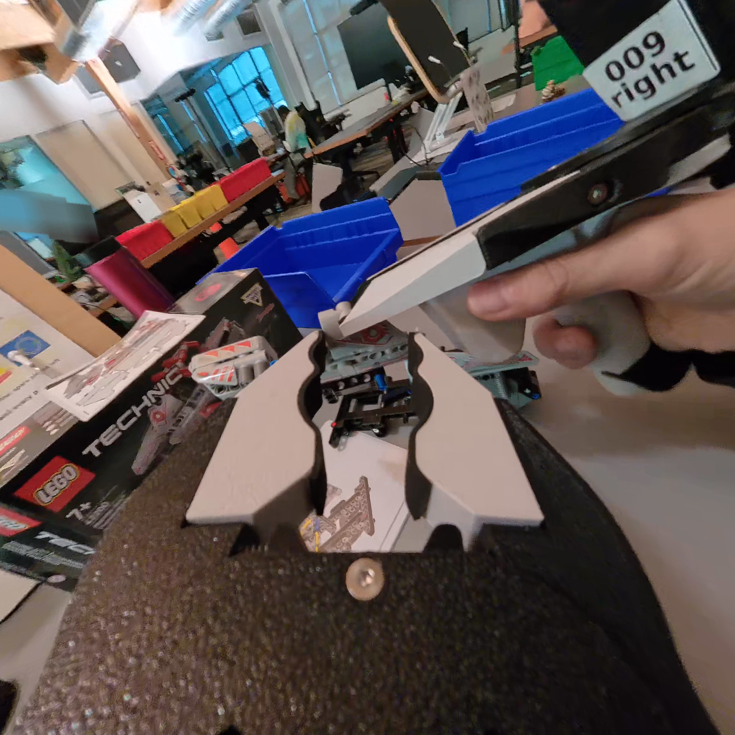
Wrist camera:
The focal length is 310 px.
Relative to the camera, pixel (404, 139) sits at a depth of 350 cm.
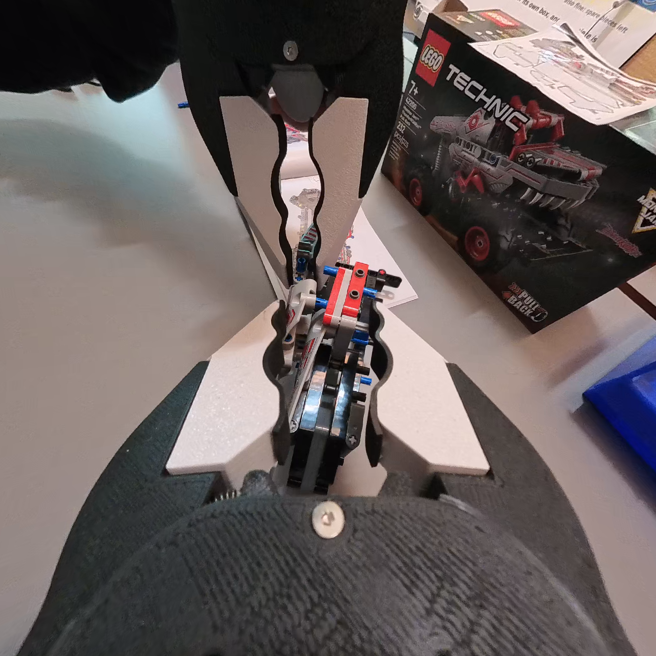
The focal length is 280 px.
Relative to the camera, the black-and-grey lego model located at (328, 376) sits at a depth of 15 cm.
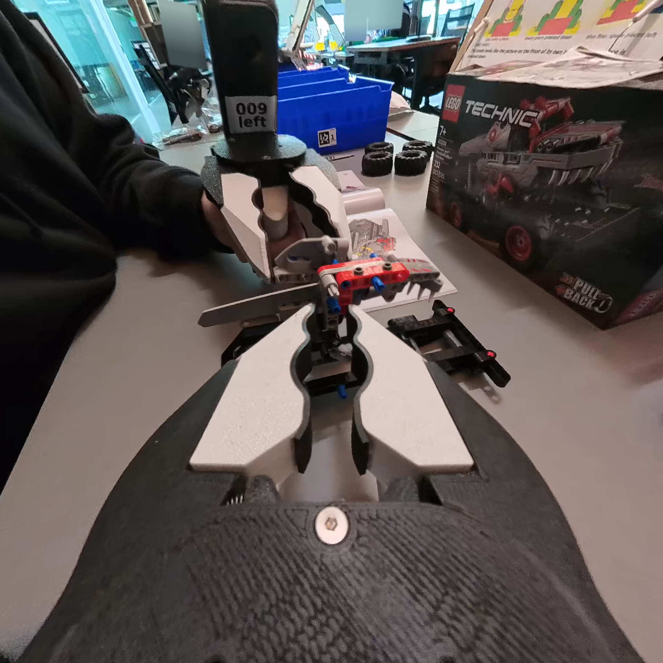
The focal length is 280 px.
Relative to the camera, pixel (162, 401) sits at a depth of 21 cm.
